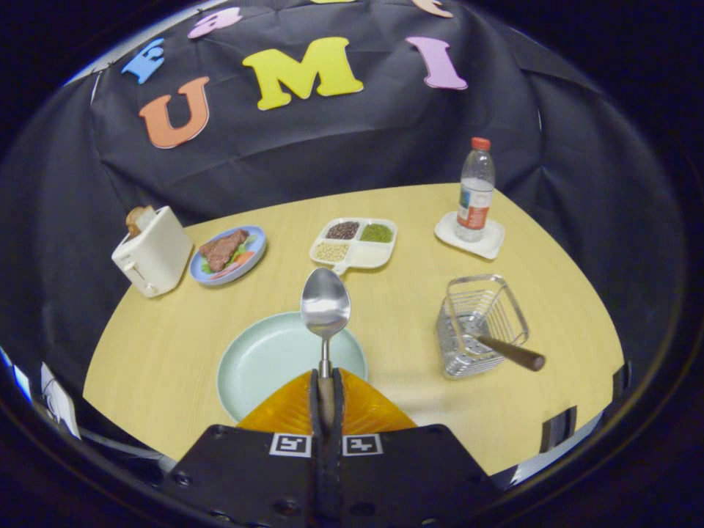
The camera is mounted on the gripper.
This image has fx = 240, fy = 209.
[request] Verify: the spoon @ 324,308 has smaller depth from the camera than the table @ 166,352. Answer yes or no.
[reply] Yes.
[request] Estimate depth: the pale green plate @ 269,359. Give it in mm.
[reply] 283mm.
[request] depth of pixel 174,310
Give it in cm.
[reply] 38.2cm.
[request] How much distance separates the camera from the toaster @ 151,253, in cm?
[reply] 36.2cm.
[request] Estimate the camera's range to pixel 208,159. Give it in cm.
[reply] 65.5cm.
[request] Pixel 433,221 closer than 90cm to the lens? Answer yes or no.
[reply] Yes.
